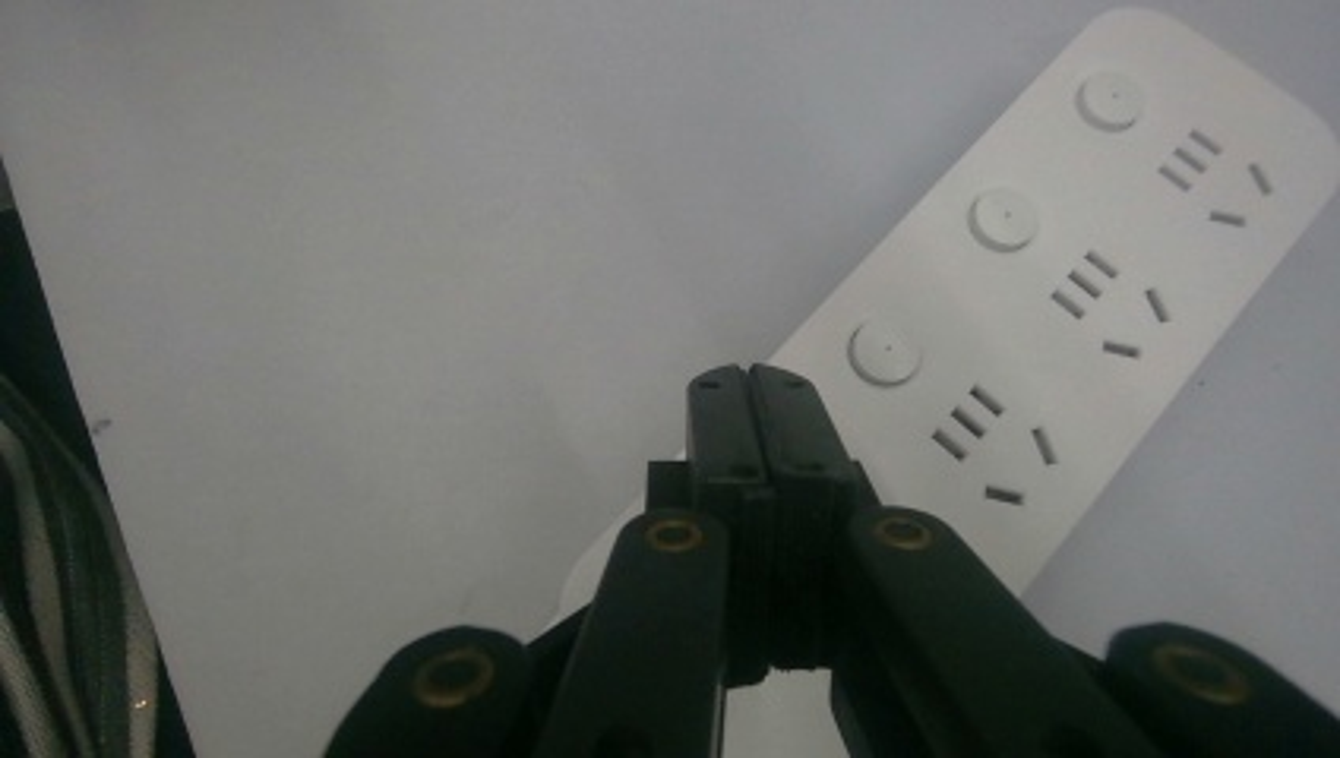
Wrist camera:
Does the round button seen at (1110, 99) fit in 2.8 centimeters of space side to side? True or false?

true

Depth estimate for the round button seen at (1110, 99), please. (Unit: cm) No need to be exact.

16

